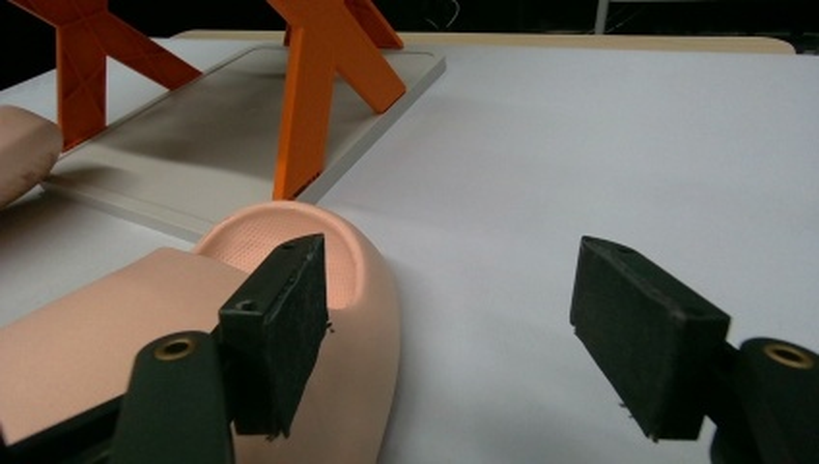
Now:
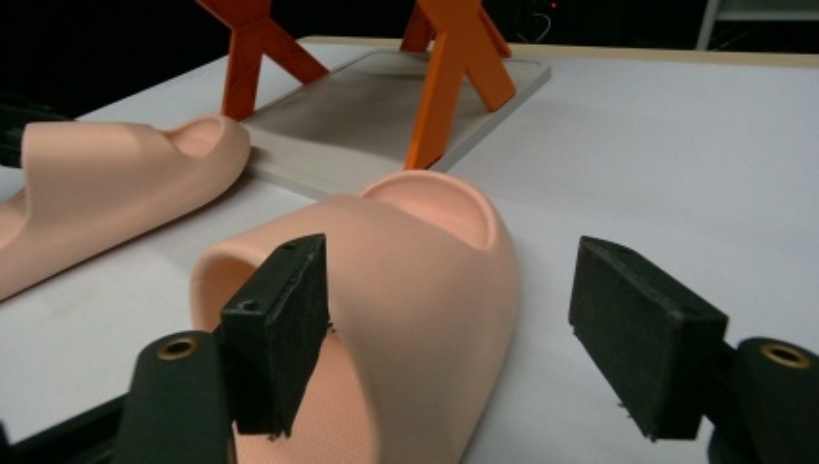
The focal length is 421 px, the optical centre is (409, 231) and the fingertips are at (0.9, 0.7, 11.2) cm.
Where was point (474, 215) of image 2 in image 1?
[342, 255]
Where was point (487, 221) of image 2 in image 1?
[355, 264]
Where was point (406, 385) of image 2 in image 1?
out of view
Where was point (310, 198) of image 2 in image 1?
[167, 234]
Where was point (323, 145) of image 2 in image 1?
[185, 166]
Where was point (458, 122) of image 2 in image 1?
[339, 129]
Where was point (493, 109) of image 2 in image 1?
[380, 110]
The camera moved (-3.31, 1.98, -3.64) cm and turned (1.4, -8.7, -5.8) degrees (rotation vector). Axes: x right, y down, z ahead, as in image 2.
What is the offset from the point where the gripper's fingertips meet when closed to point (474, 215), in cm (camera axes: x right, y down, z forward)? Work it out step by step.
Same point in image 1: (342, 255)
Lens distortion: small
Corrected for the turn = (342, 255) rotated by (-1.4, 8.7, 5.8) degrees = (404, 261)
Shift in x = 404 − 474 = -70 px
Pixels from centre = 404 − 409 = -5 px
Depth = (focal length × move right − pixels from centre × move ahead) / shift = (421 × (-3.31) − (-5) × (-3.64)) / (-70) = (-1393.51 − 18.2) / (-70) = -1411.71 / (-70) = 20.2 cm
Right of the camera = (x − centre x) × depth / focal length = (474 − 409) × 20.2 / 421 = 3.1 cm
Down from the camera = (y − centre y) × depth / focal length = (215 − 231) × 20.2 / 421 = -0.8 cm
From the fingertips = (right, down, depth) − fingertips = (3.1, -0.8, 20.2) − (0.9, 0.7, 11.2) = (2.2, -1.5, 9.0) cm
Would closing now pinch that exact spot? no
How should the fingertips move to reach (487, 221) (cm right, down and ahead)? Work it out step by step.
Same point in image 1: (355, 264)
Lens distortion: small
Corrected for the turn = (355, 264) rotated by (-1.4, 8.7, 5.8) degrees = (416, 272)
Shift in x = 416 − 487 = -71 px
Pixels from centre = 416 − 409 = 7 px
Depth = (focal length × move right − pixels from centre × move ahead) / shift = (421 × (-3.31) − 7 × (-3.64)) / (-71) = (-1393.51 − (-25.48)) / (-71) = -1368.03 / (-71) = 19.3 cm
Right of the camera = (x − centre x) × depth / focal length = (487 − 409) × 19.3 / 421 = 3.6 cm
Down from the camera = (y − centre y) × depth / focal length = (221 − 231) × 19.3 / 421 = -0.5 cm
From the fingertips = (right, down, depth) − fingertips = (3.6, -0.5, 19.3) − (0.9, 0.7, 11.2) = (2.7, -1.2, 8.1) cm
Would closing now pinch that exact spot? no
